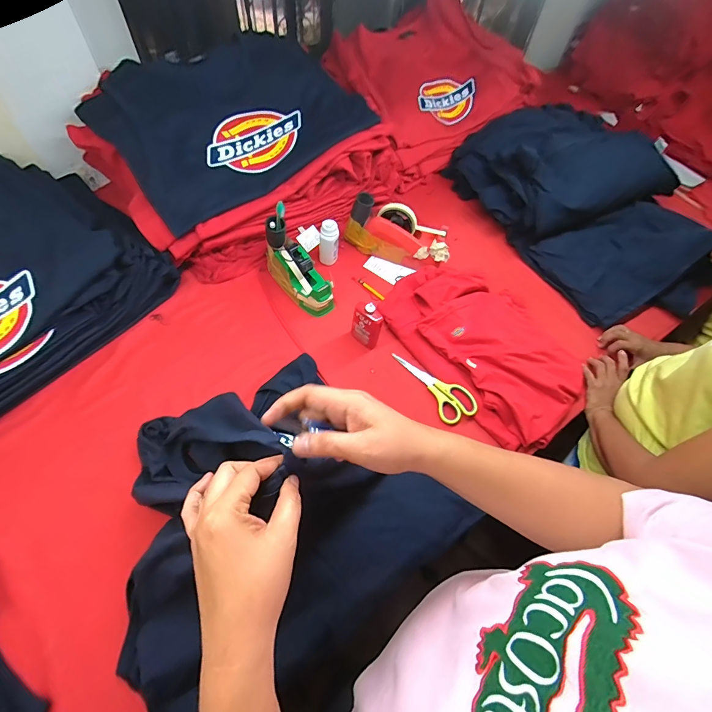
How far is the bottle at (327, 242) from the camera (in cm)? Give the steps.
Edge pixels: (330, 218), (327, 265)
True span ≈ 10.2 cm
Span in pixels = √((330 - 327)² + (265 - 218)²) = 47 px
Focal length ≈ 360 px
Depth = focal length × true span / span in pixels = 360 × 10.2 / 47 = 78.1 cm
